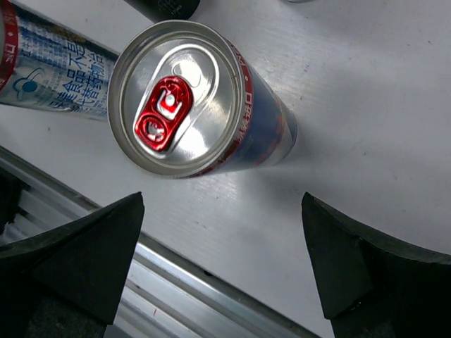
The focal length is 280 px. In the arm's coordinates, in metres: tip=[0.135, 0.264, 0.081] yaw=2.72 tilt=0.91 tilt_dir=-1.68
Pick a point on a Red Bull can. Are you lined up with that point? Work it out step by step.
Red Bull can: at (194, 98)
Spot straight below the gripper: (260, 188)
Error right in the image ≈ 0.016 m (measured in the arm's xy plane; from this camera angle, the point appears left of the landing spot)
Error up in the image ≈ 0.042 m
Image right, in the arm's axes = (cos(yaw), sin(yaw)) = (cos(2.72), sin(2.72)) = (-0.912, 0.409)
Image up, in the arm's axes = (-sin(yaw), cos(yaw)) = (-0.409, -0.912)
Move = error right × image right + error up × image up = 0.016 × (-0.912, 0.409) + 0.042 × (-0.409, -0.912) = (-0.032, -0.032) m
New position = tip + move = (0.135, 0.264) + (-0.032, -0.032) = (0.103, 0.232) m
Length of the move = √((-0.032)² + (-0.032)²) = 0.045 m
Lined up (within 0.02 m)? 0.045 ≥ 0.02, so no
